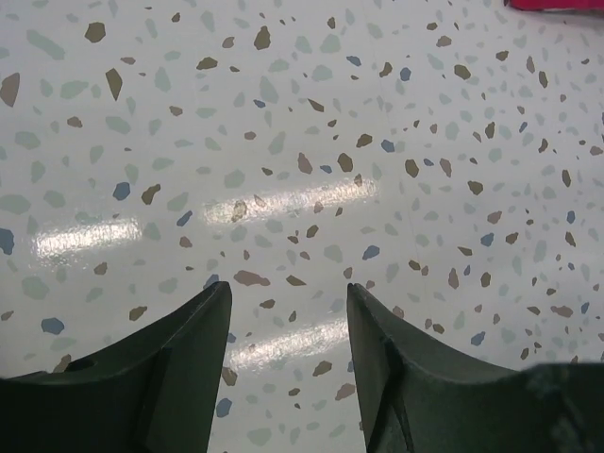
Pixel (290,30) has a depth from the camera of 34.8 centimeters.
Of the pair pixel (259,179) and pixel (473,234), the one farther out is pixel (473,234).
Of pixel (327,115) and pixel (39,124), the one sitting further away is pixel (327,115).
